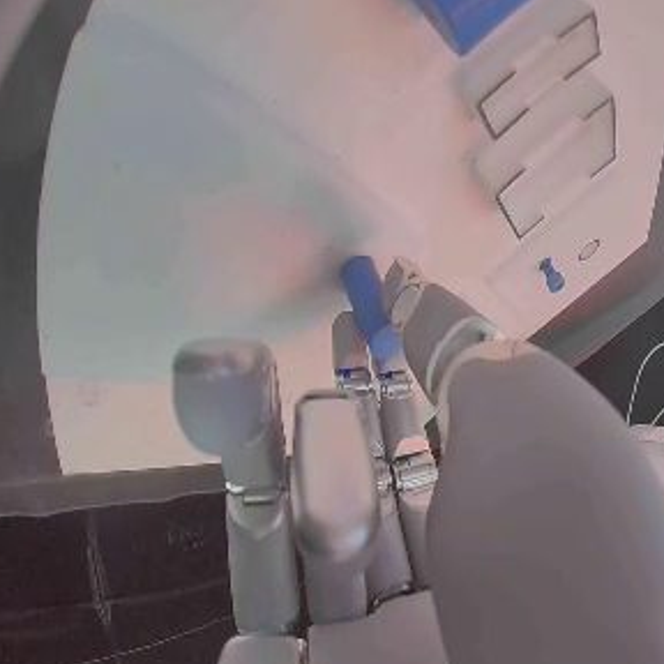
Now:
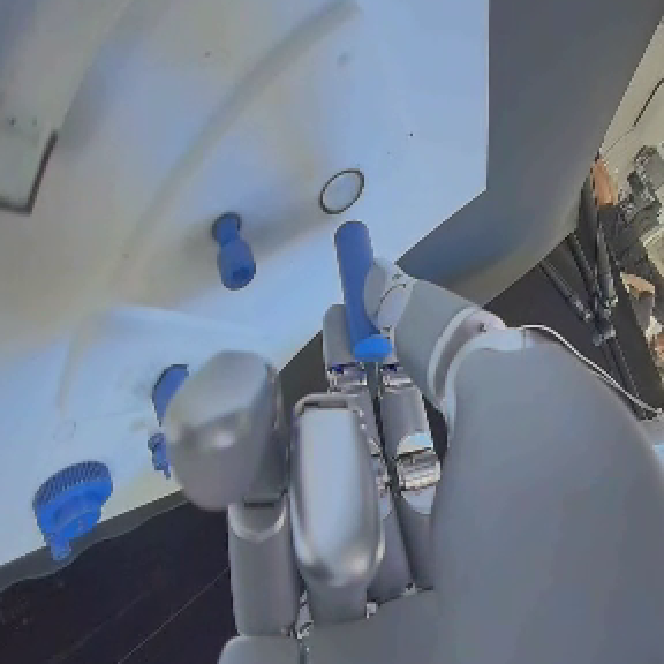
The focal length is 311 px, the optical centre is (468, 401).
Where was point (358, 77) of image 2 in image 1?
[605, 197]
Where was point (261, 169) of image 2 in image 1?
[561, 236]
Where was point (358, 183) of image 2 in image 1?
[591, 243]
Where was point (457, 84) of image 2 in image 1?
[640, 191]
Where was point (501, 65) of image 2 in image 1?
[660, 177]
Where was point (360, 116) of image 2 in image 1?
[601, 213]
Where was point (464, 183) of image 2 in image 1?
[634, 238]
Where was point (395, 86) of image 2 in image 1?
[616, 198]
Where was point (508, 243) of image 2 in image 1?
[652, 274]
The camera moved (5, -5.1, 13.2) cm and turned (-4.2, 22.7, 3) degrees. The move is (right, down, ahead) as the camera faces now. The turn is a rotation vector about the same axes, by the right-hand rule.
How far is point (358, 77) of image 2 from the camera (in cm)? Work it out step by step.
In image 1: (605, 197)
Lens distortion: too large to triangulate
Depth by eye ≈ 8.1 cm
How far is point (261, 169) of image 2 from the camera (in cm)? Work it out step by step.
In image 1: (561, 236)
Lens distortion: too large to triangulate
Depth by eye ≈ 8.3 cm
